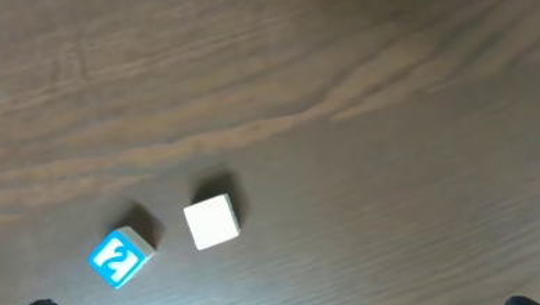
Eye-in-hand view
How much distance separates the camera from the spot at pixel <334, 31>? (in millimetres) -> 351 mm
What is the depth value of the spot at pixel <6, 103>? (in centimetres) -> 34.2 cm
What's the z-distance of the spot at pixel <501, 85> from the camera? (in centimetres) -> 35.1 cm
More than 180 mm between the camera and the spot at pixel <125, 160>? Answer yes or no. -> yes
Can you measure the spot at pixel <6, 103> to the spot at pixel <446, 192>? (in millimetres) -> 341 mm
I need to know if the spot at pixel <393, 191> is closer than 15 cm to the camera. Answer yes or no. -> no
